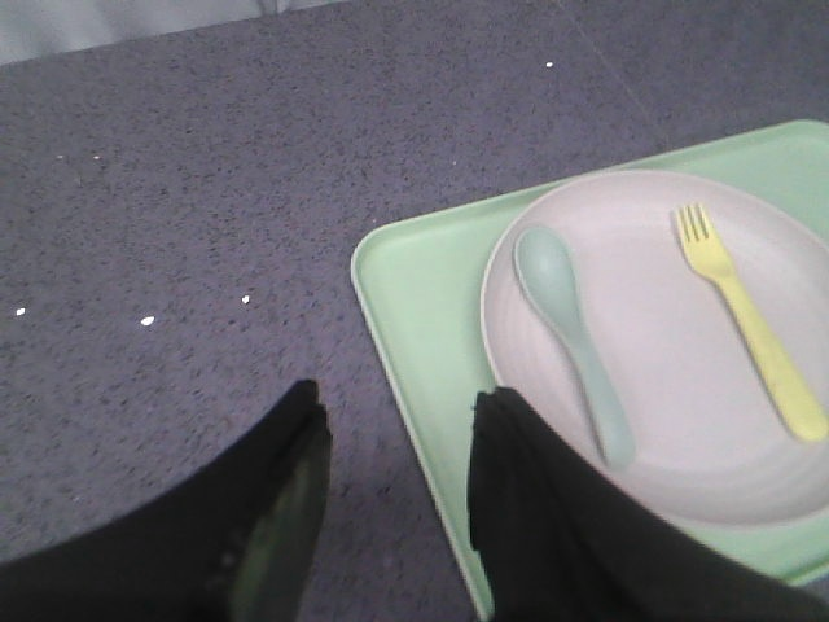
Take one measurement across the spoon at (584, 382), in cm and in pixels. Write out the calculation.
Actual size: about 14.3 cm
Edges: (530, 229), (615, 468)
Size in pixels = sqrt((615 - 530)^2 + (468 - 229)^2) = 254 px
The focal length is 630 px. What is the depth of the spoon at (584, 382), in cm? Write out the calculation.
Distance from the camera = focal length * actual size / size in pixels = 630 * 14.3 / 254 = 35.5 cm
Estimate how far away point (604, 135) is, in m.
0.47
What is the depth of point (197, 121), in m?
0.46
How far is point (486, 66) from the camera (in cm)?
50.3
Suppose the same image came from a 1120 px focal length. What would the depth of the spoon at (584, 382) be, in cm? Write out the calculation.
Distance from the camera = focal length * actual size / size in pixels = 1120 * 14.3 / 254 = 63.1 cm
